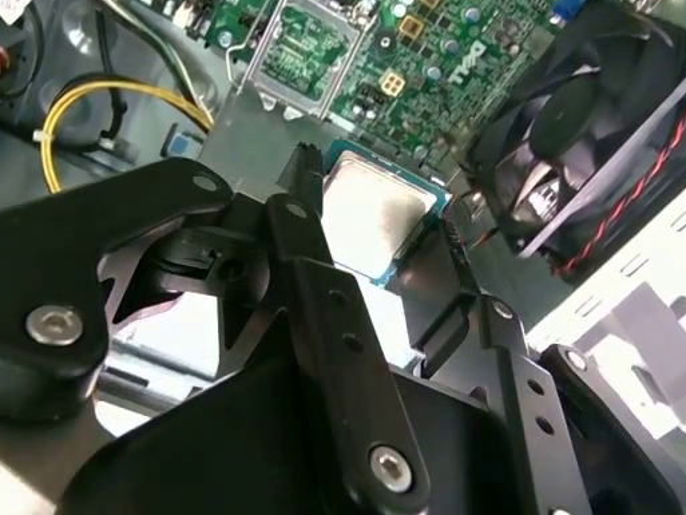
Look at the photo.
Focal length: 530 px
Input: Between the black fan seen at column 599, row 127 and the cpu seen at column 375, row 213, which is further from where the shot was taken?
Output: The black fan.
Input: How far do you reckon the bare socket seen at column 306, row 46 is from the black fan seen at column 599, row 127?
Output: 6.4 in.
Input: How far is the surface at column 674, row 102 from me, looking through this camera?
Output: 6.6 in.
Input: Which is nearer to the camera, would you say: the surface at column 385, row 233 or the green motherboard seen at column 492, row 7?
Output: The surface at column 385, row 233.
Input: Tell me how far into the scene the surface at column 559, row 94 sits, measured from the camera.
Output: 8.8 in.
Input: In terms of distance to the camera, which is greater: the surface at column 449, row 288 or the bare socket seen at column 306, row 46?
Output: The bare socket seen at column 306, row 46.
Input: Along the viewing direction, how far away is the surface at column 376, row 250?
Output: 6.2 in.
